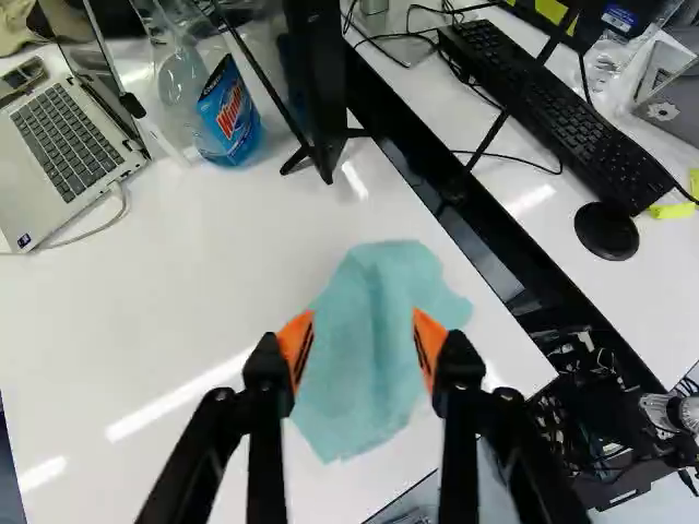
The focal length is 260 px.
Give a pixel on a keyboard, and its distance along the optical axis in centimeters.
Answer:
[556, 115], 38.8 centimeters

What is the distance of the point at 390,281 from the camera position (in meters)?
0.316

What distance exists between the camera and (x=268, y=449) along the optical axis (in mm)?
96

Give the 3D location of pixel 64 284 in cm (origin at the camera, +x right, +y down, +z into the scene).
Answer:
(-40.0, 1.7, 34.3)

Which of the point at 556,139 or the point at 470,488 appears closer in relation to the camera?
the point at 470,488

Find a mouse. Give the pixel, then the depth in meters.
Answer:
(605, 231), 0.353 meters

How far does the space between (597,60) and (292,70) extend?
1.602 ft

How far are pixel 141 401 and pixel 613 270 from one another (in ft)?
2.007

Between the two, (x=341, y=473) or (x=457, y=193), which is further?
(x=457, y=193)

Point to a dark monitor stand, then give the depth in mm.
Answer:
(317, 88), 229 mm

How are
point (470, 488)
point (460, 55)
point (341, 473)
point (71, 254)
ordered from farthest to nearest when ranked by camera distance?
point (460, 55)
point (71, 254)
point (341, 473)
point (470, 488)

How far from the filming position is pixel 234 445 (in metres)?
0.119

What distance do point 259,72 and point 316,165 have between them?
0.680 feet

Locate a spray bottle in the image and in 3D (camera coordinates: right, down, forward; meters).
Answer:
(227,117), at (-0.173, -0.204, 0.340)

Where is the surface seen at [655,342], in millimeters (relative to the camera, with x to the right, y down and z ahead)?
(365, 87, 309)

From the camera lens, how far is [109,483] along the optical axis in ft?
0.883

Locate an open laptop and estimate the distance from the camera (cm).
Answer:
[68,144], 40.4 cm

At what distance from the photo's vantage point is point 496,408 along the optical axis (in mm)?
113

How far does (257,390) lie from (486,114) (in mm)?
508

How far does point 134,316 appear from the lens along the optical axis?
12.96 inches

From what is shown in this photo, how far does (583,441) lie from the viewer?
2.564 ft

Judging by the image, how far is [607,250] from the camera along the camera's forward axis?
1.129ft

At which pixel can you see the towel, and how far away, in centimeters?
[379,285], 31.7 centimeters
